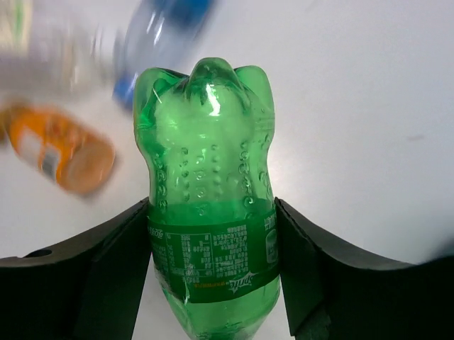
If the gripper must move away from the orange-filled bottle located at (76,157), should it shift left or right in this view?

right

If the photo were a map with north at the top, would the blue cap located at (123,90) be north of the orange-filled bottle located at (76,157)?

yes

If a horizontal line sweeps down the photo from its top edge, which would it touch first, the orange-filled bottle located at (76,157) or the blue cap located at (123,90)?

the blue cap

Swiping the blue cap located at (123,90) toward the gripper: right or left, from the camera's view?

right

